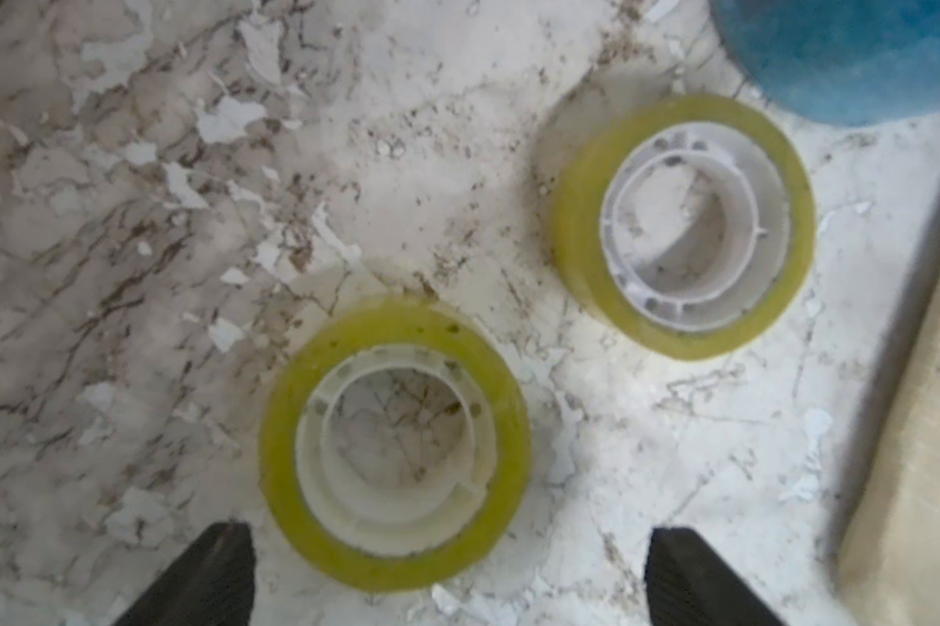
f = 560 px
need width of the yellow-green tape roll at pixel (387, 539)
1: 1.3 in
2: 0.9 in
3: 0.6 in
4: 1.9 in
4
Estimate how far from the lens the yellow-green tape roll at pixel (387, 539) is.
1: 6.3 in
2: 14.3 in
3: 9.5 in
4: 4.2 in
4
